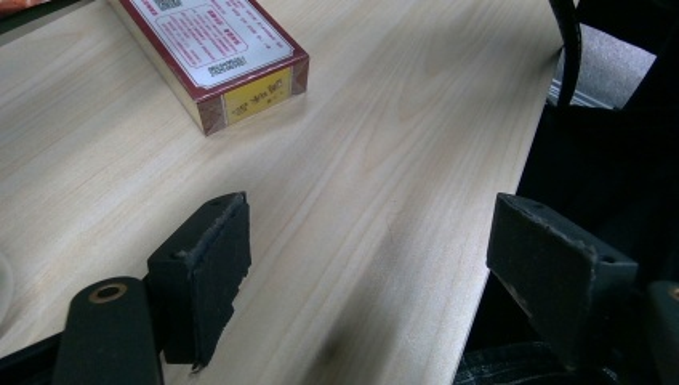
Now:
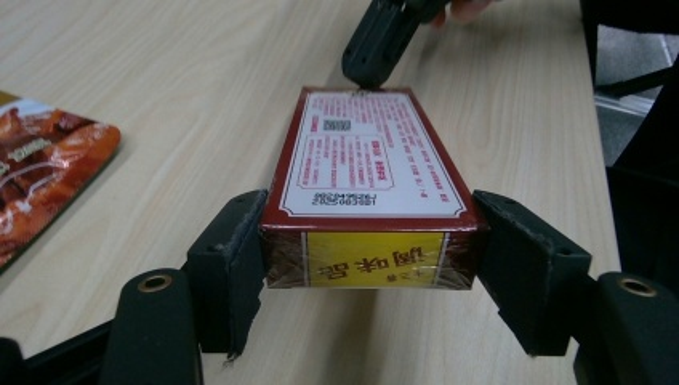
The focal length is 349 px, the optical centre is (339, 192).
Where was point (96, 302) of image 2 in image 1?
[122, 43]
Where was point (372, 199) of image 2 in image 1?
moved
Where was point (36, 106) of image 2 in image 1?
out of view
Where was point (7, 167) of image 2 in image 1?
out of view
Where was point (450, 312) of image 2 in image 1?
[386, 117]
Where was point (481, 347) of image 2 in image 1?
[401, 142]
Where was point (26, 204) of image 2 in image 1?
out of view
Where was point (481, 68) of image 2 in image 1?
out of view
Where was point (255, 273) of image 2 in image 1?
on the gripper
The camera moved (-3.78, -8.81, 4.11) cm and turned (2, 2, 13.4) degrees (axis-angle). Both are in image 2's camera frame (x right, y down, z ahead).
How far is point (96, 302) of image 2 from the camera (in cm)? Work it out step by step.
Match in image 1: (122, 43)
Lens distortion: small
Corrected for the turn = (122, 43) rotated by (-2, -2, -13.4) degrees = (80, 110)
Disparity in y = 110 - 302 = -192 px
Pixels from centre = 110 - 192 = -82 px
Depth = (focal length * move down - pixels from centre * move ahead) / disparity = (349 * (-8.81) - (-82) * 4.11) / (-192) = (-3074.69 - (-337.02)) / (-192) = -2737.67 / (-192) = 14.3 cm
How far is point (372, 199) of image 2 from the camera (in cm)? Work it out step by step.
Match in image 1: it moved, so can't triangulate
Depth by eye ≈ 8.7 cm
